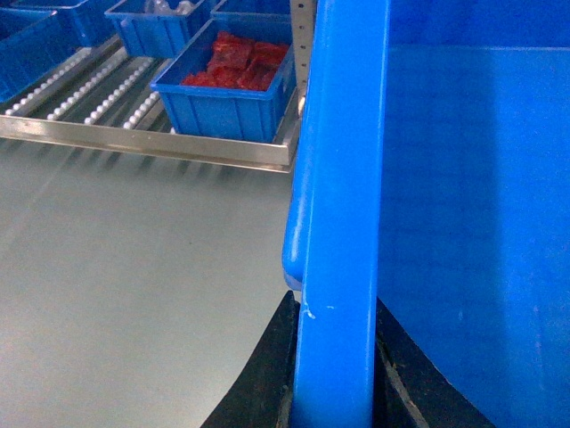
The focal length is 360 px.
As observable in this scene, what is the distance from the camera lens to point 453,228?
0.237m

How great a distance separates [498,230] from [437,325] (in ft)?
0.249

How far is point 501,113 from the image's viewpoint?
0.842 feet

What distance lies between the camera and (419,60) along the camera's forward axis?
0.912ft

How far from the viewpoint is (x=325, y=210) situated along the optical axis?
75 mm

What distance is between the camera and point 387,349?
0.241 ft

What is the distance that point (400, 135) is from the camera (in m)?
0.259

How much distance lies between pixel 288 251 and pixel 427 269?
0.171 m

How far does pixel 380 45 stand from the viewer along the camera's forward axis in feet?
0.281

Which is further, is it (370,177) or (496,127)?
(496,127)

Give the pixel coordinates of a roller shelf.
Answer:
(116, 126)

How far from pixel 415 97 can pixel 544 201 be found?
114 millimetres

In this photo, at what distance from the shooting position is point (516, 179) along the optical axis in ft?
0.795

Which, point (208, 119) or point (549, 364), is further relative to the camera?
point (208, 119)

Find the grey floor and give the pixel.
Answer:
[125,267]

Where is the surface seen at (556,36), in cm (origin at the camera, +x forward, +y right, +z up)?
(26.1, 19.1, 13.6)

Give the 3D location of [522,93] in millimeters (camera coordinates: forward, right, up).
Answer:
(259, 166, 94)

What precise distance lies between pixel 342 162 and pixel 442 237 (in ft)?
0.593

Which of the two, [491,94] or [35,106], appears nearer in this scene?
[491,94]
